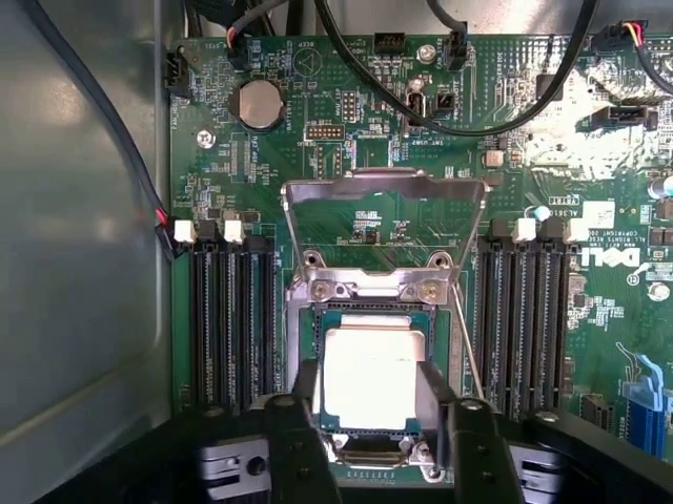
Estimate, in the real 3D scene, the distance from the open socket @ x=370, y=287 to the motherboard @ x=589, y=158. The actual distance between the open socket @ x=370, y=287 and the motherboard @ x=589, y=158 is close to 10.7 centimetres.
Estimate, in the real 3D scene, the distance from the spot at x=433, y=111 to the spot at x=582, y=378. The actual distance between the spot at x=433, y=111 and the spot at x=582, y=378 is close to 13.2 centimetres.
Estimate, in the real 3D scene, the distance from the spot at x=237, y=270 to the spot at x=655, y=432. The actual distance between the spot at x=237, y=270 and the spot at x=655, y=432 is close to 18.7 centimetres.
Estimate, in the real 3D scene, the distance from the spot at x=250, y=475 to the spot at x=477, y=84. The actual distance between the spot at x=250, y=475 and the spot at x=477, y=84 is close to 16.7 centimetres.
